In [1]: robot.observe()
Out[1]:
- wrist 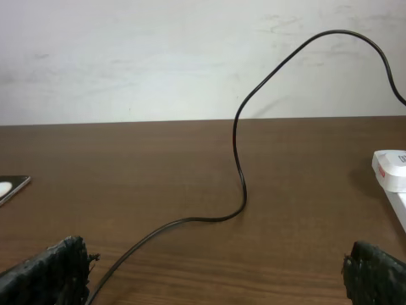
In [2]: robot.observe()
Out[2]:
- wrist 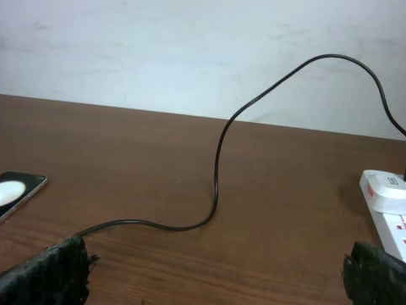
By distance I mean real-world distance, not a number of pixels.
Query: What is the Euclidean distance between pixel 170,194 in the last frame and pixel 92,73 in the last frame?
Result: approx. 41.9 centimeters
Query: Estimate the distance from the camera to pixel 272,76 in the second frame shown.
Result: approx. 56.6 centimeters
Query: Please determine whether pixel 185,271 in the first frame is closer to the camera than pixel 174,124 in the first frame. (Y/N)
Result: Y
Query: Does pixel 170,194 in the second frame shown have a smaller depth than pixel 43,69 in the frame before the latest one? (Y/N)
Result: Y
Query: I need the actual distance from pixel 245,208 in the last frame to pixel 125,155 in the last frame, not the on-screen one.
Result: approx. 23.7 centimeters
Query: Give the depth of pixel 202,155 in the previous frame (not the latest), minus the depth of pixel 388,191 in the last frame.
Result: 19.5 centimeters
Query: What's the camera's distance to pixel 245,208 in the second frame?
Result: approx. 37.2 centimeters
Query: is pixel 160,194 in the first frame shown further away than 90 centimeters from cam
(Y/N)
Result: N
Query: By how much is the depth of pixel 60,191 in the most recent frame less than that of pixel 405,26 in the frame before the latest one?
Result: 7.2 centimeters
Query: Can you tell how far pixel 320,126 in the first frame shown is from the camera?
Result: approx. 54.8 centimeters
